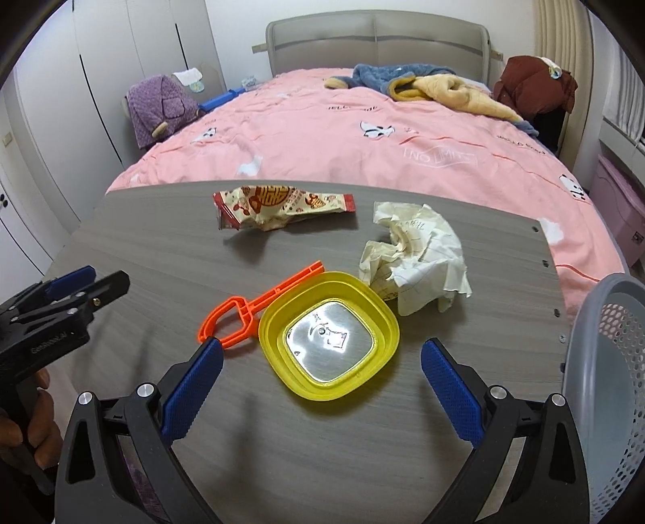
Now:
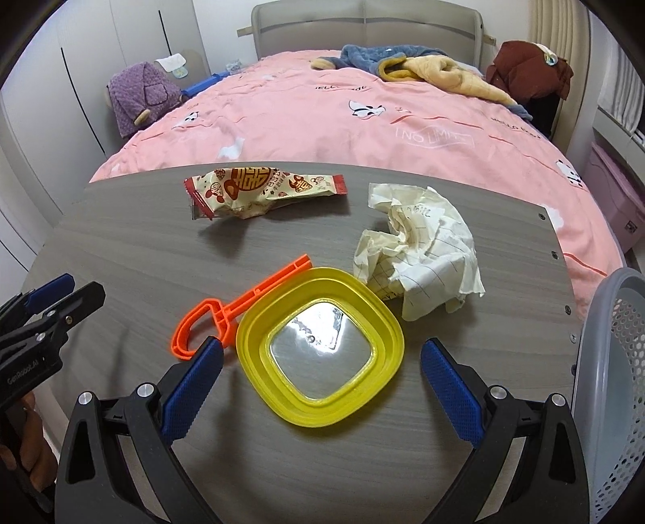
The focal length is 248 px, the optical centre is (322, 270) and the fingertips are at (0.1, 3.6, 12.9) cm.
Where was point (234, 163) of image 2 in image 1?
[255, 181]
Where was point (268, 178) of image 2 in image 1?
[287, 196]
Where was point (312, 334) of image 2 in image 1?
[322, 328]
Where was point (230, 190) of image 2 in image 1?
[254, 205]
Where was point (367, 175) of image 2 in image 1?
[375, 195]
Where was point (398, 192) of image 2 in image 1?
[399, 209]
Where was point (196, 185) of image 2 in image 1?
[225, 199]
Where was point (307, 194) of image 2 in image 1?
[321, 211]
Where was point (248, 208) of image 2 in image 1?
[269, 221]
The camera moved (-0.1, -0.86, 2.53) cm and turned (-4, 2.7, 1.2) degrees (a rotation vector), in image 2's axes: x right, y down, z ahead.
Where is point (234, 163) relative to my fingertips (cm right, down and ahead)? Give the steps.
Same point in image 1: (255, 181)
Lens distortion: too large to triangulate
Estimated depth ≈ 24.0 cm
Right of the camera ≈ -9.6 cm
Down from the camera ≈ -11.6 cm
Offset = (right, down, depth) − fingertips = (-9.6, -11.6, 24.0) − (0.1, 3.6, 12.9) = (-9.7, -15.2, 11.1) cm
If I closed now, would that point be between the fingertips? no
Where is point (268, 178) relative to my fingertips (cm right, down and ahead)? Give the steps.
Same point in image 1: (287, 196)
Lens distortion: small
Corrected for the turn = (287, 196) rotated by (4, -2.7, -1.2) degrees = (272, 177)
Parallax in x = 272 − 268 = 4 px, too small to triangulate
Estimated depth ≈ 17.7 cm
Right of the camera ≈ -4.1 cm
Down from the camera ≈ -7.0 cm
Offset = (right, down, depth) − fingertips = (-4.1, -7.0, 17.7) − (0.1, 3.6, 12.9) = (-4.2, -10.6, 4.8) cm
If I closed now, would that point be between the fingertips? no
